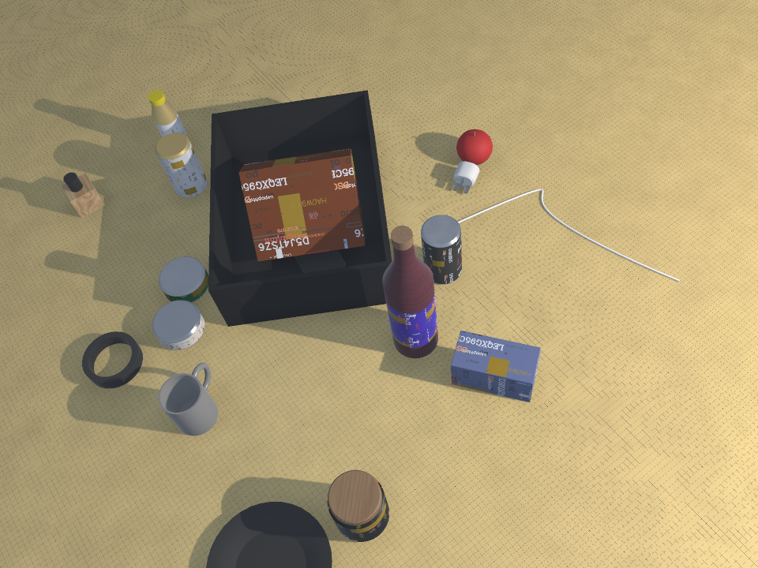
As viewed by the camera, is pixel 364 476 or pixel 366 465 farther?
pixel 366 465

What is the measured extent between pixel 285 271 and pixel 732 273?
77.3cm

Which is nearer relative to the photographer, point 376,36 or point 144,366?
point 144,366

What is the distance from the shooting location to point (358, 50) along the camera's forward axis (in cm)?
169.9

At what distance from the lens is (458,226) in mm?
1269

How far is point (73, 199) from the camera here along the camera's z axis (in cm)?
148.4

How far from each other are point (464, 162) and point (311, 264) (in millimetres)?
347

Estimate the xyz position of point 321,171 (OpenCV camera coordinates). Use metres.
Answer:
(-0.098, -0.192, 1.320)

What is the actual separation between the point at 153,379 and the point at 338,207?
0.431 meters

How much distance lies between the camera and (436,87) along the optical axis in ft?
5.295

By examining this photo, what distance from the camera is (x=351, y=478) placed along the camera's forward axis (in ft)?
3.578

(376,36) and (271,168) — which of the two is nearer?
(271,168)

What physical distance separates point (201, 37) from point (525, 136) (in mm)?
791

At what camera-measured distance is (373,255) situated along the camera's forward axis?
140.1cm

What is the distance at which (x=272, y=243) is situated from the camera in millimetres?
1364

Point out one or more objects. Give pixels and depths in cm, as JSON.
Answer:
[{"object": "cube", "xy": [84, 197], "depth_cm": 149.3}, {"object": "can", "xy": [181, 165], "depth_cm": 144.0}]

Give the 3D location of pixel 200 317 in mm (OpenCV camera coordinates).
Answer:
(-309, 58, 1336)

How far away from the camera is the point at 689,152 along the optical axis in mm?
1454
